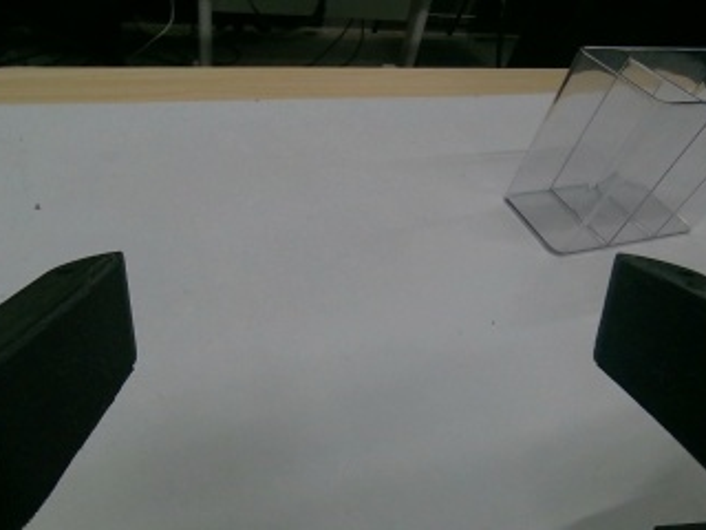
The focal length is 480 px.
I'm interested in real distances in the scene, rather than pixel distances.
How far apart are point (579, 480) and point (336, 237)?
16.1 centimetres

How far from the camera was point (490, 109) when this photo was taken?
1.394ft

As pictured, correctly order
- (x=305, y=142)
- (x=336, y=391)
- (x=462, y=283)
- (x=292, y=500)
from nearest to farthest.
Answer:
1. (x=292, y=500)
2. (x=336, y=391)
3. (x=462, y=283)
4. (x=305, y=142)

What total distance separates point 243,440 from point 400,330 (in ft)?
0.29

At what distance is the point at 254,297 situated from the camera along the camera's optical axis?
0.23 meters

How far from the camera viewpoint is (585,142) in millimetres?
263

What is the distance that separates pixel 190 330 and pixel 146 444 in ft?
0.17

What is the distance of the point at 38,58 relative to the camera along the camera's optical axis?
4.816 feet

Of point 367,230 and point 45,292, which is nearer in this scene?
point 45,292

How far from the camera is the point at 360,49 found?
201.2cm

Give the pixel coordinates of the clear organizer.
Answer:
[636,155]

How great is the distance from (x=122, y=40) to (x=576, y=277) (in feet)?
5.51

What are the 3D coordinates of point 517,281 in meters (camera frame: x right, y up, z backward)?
(0.092, -0.009, -0.273)

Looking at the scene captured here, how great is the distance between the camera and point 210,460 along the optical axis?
0.17 meters

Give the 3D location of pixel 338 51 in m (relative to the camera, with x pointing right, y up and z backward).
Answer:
(-0.061, 0.881, -1.967)

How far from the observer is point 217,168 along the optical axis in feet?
0.96

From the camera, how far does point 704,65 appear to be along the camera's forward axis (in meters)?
0.30

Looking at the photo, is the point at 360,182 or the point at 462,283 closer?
the point at 462,283
